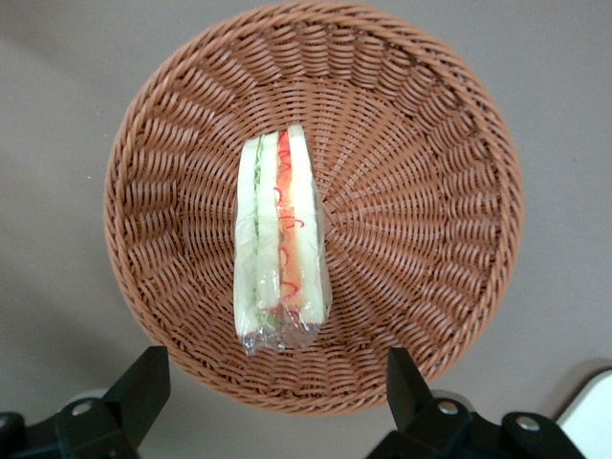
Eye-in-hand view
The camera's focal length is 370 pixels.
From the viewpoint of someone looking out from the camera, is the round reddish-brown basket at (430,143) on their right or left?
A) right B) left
A
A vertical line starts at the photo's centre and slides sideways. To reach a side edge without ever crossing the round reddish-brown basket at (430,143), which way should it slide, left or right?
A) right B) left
B
